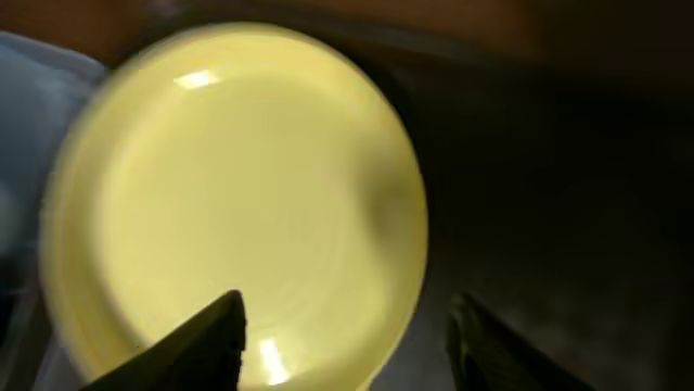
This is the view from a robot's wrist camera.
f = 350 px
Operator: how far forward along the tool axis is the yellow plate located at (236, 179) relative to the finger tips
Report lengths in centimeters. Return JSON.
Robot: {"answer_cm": 8.7}
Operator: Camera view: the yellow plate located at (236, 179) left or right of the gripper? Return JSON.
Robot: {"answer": "left"}
